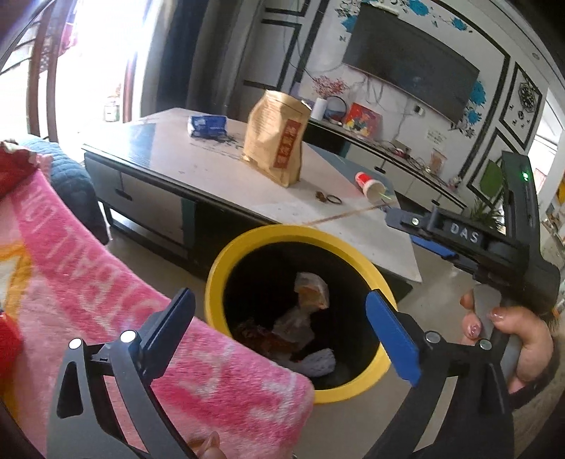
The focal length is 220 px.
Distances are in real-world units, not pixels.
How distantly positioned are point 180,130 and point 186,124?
0.10 m

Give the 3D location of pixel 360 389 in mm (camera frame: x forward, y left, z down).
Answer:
(183, -88, 176)

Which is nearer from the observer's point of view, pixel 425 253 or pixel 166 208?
pixel 166 208

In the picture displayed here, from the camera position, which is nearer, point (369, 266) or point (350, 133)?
point (369, 266)

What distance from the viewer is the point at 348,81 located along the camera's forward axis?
1.59m

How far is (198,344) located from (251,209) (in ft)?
1.29

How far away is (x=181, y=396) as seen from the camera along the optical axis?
0.11m

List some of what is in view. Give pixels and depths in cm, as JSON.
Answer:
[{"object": "pink blanket", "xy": [106, 300], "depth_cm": 13.5}, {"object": "yellow-rimmed black bin", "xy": [247, 244], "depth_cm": 31.2}]

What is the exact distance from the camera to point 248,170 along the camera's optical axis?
64.9 centimetres

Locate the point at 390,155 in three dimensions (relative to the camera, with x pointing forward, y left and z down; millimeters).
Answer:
(1566, -907, -639)

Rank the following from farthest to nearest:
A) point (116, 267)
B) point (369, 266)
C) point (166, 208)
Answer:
point (166, 208), point (369, 266), point (116, 267)

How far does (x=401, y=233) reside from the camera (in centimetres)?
63.5

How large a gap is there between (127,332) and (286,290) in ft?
1.20

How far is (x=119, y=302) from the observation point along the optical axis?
140 mm

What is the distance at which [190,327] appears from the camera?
151 millimetres

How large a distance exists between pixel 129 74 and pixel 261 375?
2.00 meters

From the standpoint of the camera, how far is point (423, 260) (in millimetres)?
1425

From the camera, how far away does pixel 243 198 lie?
53.7cm
